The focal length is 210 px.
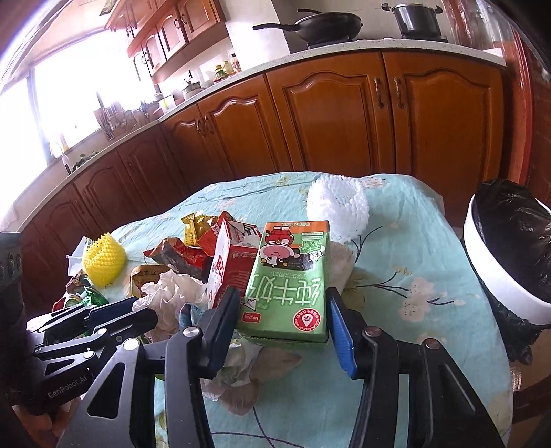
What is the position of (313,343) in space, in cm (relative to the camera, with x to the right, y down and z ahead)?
(1.8, 5.6, 10.0)

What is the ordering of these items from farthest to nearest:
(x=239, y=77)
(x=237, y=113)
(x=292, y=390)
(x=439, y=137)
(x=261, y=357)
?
1. (x=237, y=113)
2. (x=239, y=77)
3. (x=439, y=137)
4. (x=261, y=357)
5. (x=292, y=390)

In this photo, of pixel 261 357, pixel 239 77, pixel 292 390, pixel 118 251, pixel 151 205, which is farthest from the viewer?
pixel 151 205

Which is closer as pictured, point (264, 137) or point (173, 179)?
point (264, 137)

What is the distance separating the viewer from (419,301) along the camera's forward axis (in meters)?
0.148

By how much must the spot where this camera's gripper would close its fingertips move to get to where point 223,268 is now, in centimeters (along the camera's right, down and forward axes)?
(-4.1, -1.4, 1.6)

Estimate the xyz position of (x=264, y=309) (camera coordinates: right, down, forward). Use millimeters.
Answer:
(-8, 39, 109)

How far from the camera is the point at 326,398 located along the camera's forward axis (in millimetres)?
114

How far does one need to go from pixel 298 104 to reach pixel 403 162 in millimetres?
456

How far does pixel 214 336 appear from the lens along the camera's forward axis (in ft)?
0.243

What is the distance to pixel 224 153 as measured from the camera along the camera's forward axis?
1066 millimetres

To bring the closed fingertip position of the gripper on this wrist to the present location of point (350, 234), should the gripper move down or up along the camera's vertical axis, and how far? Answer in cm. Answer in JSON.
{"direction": "up", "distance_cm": 3.9}

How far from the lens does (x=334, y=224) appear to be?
21.5 cm

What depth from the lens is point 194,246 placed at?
26.7 cm

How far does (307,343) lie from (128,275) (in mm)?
352

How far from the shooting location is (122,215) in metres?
1.065

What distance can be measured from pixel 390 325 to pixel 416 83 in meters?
0.728

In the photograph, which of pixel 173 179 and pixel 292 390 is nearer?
pixel 292 390

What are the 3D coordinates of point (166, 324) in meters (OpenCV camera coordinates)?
(-0.086, 0.067, 0.134)

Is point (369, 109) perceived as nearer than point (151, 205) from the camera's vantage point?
Yes

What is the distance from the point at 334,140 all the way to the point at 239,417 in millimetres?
847

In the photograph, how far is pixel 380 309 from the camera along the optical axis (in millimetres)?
157

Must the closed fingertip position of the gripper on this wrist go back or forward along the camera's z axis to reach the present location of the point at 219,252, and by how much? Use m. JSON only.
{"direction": "forward", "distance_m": 0.031}

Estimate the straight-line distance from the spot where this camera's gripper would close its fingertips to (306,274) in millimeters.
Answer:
24

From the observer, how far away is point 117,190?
3.312ft

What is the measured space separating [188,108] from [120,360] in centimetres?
126.5

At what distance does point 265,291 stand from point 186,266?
14.6cm
